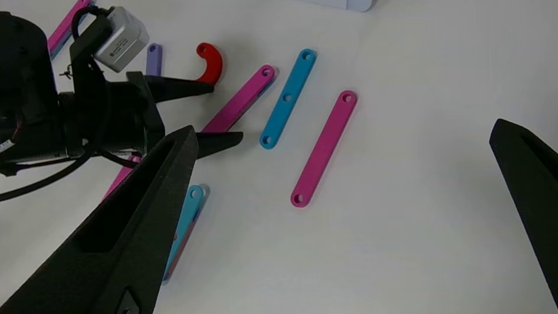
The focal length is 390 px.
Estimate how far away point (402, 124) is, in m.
0.374
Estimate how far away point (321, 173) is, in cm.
38.5
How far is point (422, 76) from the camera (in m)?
0.380
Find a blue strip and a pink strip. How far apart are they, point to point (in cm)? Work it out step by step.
Blue strip: at (308, 56), depth ≈ 42.9 cm
Pink strip: at (344, 105), depth ≈ 39.3 cm
Offset in the image plane ≈ 7.0 cm
Depth offset = 42.9 - 39.3 = 3.6 cm
Total distance = √(offset in the image plane² + depth offset²) = √(7.0² + 3.6²) = 7.9 cm
